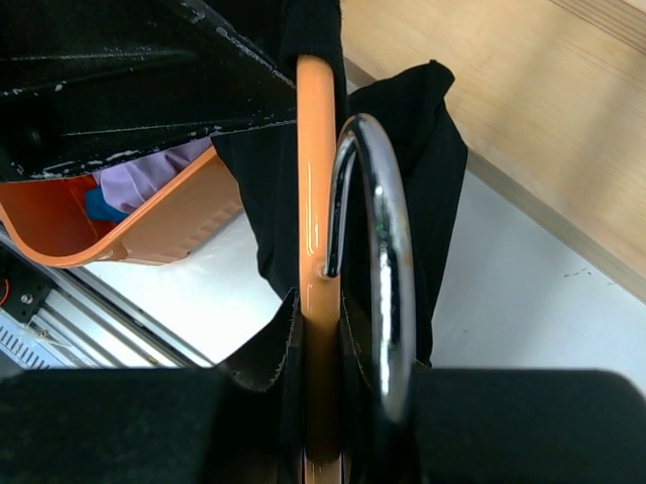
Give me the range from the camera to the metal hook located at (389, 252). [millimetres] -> Looks like 63 millimetres.
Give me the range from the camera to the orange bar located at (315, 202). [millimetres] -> Looks like 111 millimetres.
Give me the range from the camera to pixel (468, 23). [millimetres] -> Looks like 487 millimetres.
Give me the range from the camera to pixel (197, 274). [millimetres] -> Looks like 507 millimetres.
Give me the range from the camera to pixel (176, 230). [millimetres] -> Looks like 415 millimetres.
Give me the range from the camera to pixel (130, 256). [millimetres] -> Looks like 402 millimetres.
